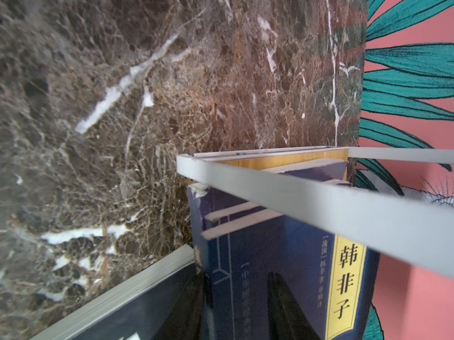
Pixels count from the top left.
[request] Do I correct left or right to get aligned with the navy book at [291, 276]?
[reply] right
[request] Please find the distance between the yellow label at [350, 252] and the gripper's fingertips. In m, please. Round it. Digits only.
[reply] 0.09
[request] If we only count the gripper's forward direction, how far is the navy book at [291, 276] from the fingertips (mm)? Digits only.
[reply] 14
